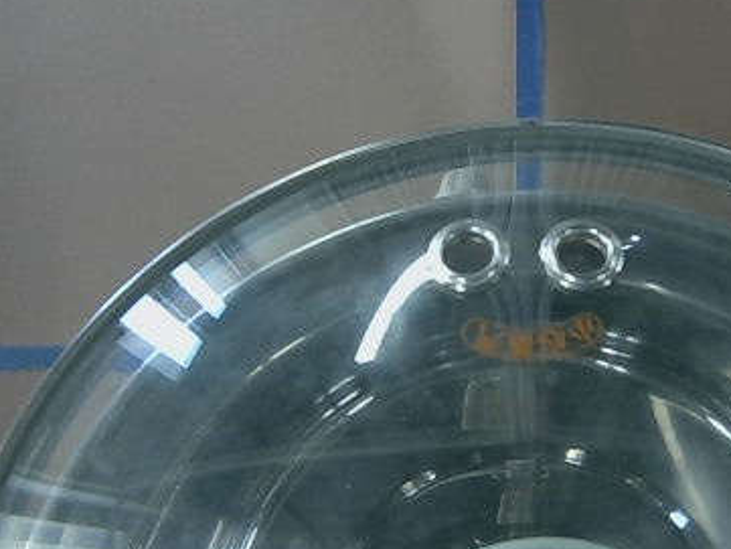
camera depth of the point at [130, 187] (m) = 0.383
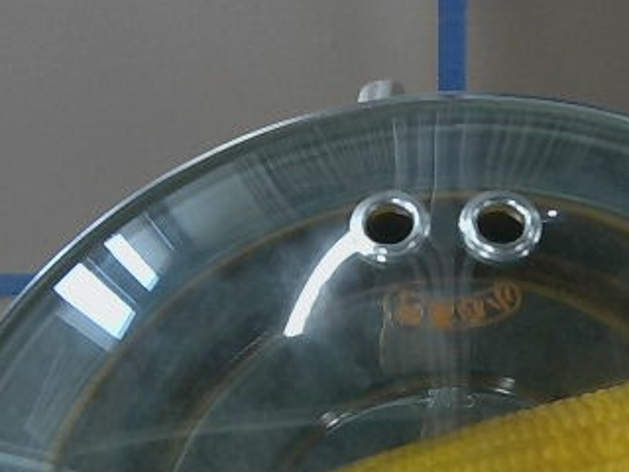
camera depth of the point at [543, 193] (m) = 0.206
